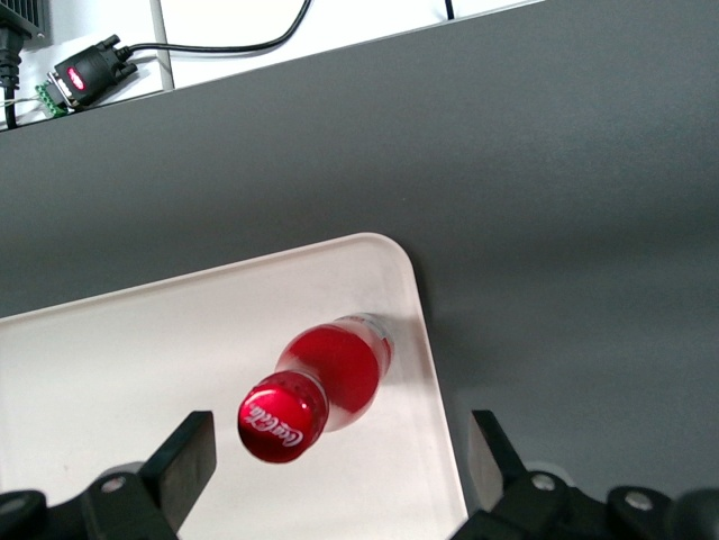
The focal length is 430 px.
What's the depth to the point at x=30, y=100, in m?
~0.371 m
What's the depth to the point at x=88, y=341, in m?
~0.344 m
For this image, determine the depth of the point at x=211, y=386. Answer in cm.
~33.1 cm
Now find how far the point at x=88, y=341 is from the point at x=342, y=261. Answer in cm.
~21.6 cm
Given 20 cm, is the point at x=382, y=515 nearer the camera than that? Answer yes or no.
no
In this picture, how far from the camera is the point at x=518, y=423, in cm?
~30.6 cm
